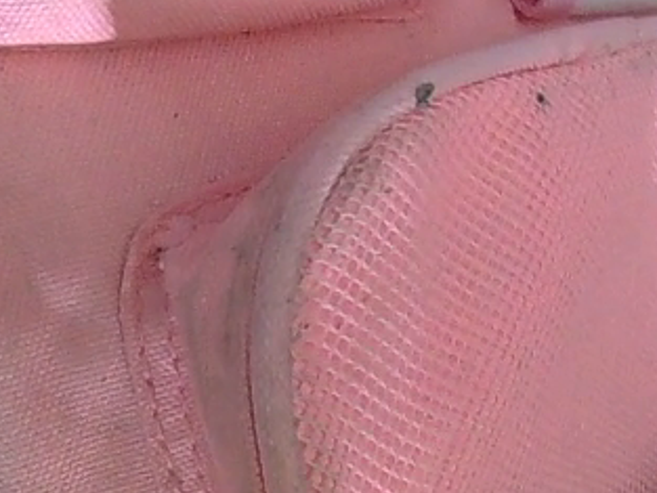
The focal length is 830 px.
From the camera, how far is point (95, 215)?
0.11 metres

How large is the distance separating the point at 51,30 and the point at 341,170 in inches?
1.55

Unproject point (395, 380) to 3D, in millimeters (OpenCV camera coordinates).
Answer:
(8, 17, 105)

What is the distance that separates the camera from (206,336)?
104 millimetres

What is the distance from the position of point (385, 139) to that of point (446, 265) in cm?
1.9

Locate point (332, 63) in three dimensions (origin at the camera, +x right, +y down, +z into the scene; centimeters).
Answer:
(0.1, -3.1, 14.4)

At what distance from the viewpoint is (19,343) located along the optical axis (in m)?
0.10

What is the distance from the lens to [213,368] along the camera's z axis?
0.338 ft

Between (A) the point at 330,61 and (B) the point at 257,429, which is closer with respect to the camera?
(B) the point at 257,429

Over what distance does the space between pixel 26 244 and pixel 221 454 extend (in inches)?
1.41

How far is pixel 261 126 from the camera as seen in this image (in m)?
0.13

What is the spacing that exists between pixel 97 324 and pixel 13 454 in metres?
0.02

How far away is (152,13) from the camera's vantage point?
0.357 ft

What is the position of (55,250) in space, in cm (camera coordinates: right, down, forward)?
(-3.5, 0.1, 10.4)

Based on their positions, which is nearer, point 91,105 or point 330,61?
point 91,105

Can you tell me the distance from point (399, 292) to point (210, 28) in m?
0.05

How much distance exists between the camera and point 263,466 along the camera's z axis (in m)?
0.09

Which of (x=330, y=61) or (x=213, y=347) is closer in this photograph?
(x=213, y=347)

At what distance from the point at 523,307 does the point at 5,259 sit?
7.5 centimetres

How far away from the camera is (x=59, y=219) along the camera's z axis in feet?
0.34

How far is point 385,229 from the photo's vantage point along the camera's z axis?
10.3 centimetres
